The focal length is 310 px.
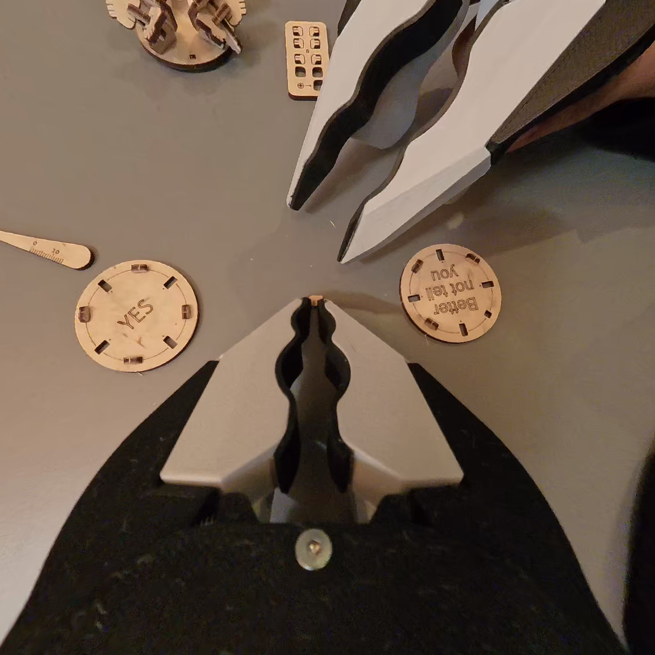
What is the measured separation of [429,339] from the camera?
0.157 metres

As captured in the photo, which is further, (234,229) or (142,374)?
(234,229)

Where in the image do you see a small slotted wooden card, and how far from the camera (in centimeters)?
(307, 59), 18.6 centimeters

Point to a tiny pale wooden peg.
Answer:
(316,299)

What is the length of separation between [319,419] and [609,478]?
0.463 ft

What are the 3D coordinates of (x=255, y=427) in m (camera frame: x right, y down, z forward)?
(-0.018, 0.024, 0.074)

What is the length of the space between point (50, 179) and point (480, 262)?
0.733ft

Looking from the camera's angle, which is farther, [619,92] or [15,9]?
[15,9]

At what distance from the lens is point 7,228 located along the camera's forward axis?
14.5 centimetres

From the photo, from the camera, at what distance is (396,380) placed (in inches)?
3.56

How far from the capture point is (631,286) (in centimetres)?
18.0

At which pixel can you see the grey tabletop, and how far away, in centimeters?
(189, 147), 16.7 centimeters

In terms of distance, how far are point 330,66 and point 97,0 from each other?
0.170m

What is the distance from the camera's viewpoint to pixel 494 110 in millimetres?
101

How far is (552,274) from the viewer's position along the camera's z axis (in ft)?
0.579

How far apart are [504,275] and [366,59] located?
12.1 cm

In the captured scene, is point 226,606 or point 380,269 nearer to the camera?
point 226,606

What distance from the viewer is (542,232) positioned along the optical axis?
0.184 metres

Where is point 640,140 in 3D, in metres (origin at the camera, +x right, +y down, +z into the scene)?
(0.193, -0.115, 0.202)

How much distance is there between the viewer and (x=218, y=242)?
0.514 ft
